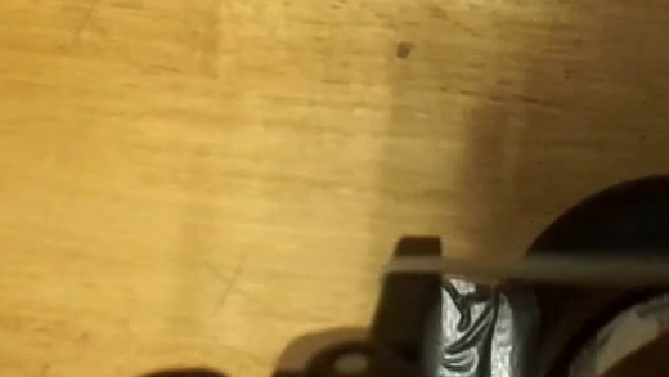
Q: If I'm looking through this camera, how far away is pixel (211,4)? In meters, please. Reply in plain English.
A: The estimated depth of pixel (211,4) from the camera is 0.277 meters.
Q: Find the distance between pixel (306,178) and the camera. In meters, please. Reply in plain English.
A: In this image, the depth of pixel (306,178) is roughly 0.277 meters.
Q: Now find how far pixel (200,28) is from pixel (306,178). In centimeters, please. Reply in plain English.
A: Pixel (306,178) and pixel (200,28) sit about 5.2 centimeters from each other.
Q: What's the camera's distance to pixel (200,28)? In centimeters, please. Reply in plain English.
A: The camera is separated from pixel (200,28) by 27.8 centimeters.
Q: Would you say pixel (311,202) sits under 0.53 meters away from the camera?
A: Yep
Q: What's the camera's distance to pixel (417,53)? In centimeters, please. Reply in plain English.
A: From where the picture was taken, pixel (417,53) is about 26.4 centimeters away.
